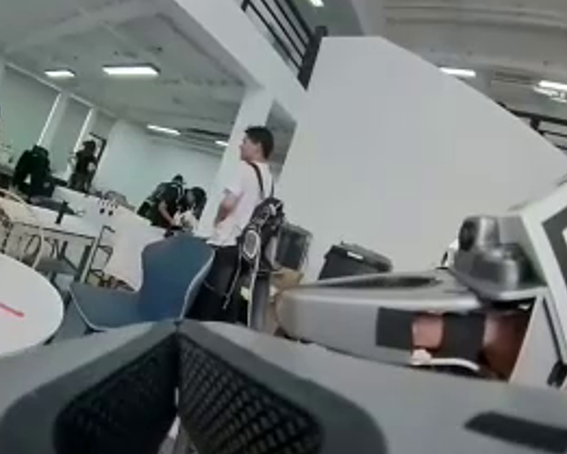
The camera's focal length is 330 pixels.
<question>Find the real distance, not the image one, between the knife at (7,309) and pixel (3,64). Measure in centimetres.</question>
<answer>Approximately 614.3cm.</answer>
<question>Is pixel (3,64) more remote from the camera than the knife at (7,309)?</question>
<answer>Yes</answer>
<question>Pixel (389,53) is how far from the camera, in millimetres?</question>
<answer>It's about 4034mm away.</answer>
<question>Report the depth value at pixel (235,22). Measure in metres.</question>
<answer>Pixel (235,22) sits about 2.640m away.</answer>
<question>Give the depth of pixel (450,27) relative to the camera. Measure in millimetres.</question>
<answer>6308mm.</answer>
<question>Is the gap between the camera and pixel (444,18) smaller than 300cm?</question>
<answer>No</answer>
